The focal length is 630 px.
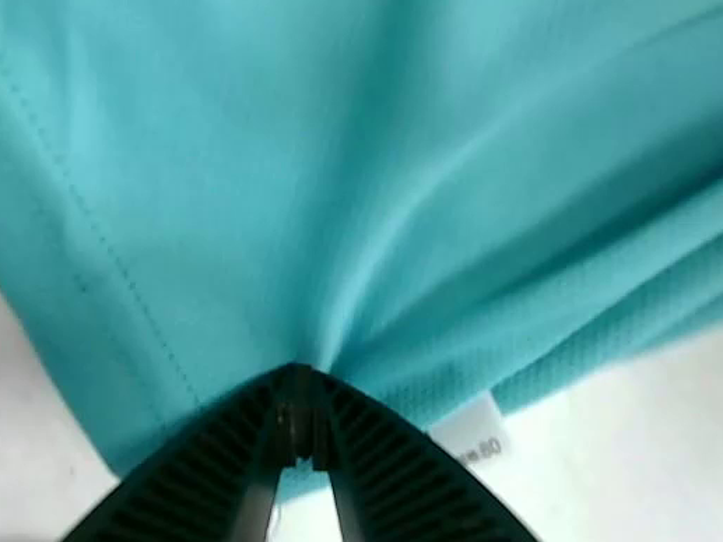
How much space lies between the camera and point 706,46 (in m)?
0.115

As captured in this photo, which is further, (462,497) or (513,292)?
(513,292)

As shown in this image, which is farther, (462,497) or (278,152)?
(278,152)

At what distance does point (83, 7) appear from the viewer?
10.3cm

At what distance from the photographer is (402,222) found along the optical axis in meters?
0.117

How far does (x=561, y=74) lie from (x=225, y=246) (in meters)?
0.067

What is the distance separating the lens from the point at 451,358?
12.6 centimetres

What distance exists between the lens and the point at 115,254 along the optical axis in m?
0.116

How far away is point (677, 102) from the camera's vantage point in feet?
0.384

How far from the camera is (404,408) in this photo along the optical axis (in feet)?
0.425

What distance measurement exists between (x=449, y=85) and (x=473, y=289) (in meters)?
0.038

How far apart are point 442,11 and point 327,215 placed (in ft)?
0.128

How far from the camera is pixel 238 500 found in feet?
0.297

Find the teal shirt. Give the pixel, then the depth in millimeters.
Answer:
(386, 171), 114 millimeters

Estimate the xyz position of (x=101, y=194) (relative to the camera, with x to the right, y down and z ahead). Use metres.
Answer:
(-0.047, -0.014, 0.113)

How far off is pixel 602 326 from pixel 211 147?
3.24 inches

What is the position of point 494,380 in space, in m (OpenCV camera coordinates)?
(0.027, 0.022, 0.129)

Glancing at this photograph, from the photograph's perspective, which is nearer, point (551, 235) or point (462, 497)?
point (462, 497)
